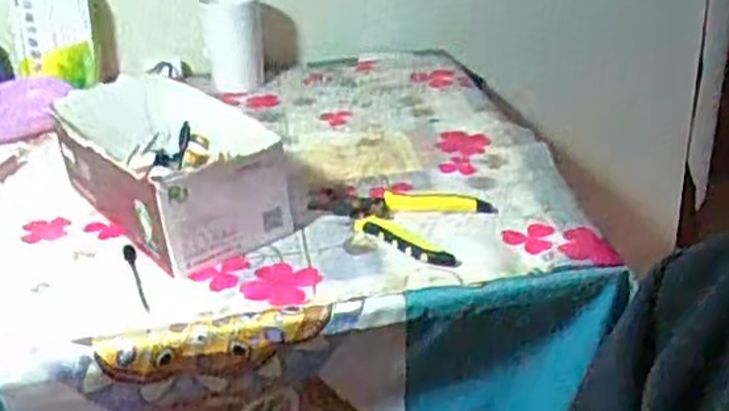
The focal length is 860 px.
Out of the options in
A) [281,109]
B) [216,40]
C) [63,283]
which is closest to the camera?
[63,283]

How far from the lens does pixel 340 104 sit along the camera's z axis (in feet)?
3.54

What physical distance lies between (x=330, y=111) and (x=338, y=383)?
0.42 metres

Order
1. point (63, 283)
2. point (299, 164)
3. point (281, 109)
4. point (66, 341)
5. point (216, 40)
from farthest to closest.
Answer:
point (216, 40), point (281, 109), point (299, 164), point (63, 283), point (66, 341)

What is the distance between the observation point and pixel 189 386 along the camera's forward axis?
2.327ft

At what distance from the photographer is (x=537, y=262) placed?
733mm

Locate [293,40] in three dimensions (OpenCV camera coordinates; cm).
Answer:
(-10.6, -24.8, 129.3)

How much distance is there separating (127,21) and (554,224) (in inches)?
25.99

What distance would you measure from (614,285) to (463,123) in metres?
0.32

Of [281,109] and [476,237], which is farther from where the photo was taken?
[281,109]

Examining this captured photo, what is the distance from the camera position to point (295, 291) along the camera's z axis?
71.7 centimetres

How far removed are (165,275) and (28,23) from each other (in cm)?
48.0

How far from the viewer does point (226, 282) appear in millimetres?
731

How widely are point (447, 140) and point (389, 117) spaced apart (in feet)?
0.34

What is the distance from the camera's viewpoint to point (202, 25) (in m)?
1.15

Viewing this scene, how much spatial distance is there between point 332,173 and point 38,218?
289 millimetres

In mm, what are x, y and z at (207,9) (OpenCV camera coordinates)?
(-198, -247, 1097)

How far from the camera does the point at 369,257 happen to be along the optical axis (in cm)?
75.2

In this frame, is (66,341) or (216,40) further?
(216,40)

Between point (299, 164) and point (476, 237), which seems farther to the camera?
point (299, 164)

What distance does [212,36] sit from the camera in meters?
1.20

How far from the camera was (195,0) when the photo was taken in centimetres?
104.9

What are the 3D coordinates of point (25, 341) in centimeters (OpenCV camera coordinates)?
(-26.0, 10.5, 67.2)
